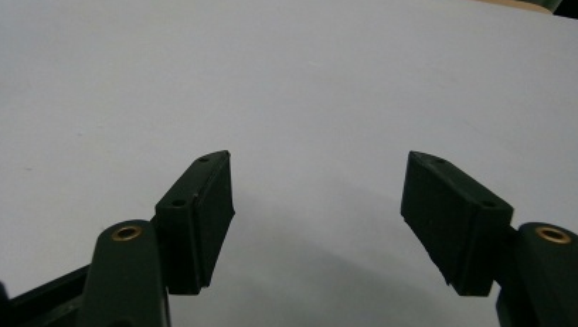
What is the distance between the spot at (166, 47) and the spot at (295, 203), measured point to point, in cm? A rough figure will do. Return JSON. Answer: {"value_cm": 16}
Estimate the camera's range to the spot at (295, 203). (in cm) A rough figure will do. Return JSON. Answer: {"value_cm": 14}
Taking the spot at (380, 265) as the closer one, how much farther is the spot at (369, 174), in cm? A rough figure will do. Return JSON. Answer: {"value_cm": 3}
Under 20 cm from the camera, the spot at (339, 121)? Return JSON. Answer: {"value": true}
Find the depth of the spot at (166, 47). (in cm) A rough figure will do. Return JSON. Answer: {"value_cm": 22}
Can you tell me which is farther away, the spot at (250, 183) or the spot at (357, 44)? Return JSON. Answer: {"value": "spot at (357, 44)"}
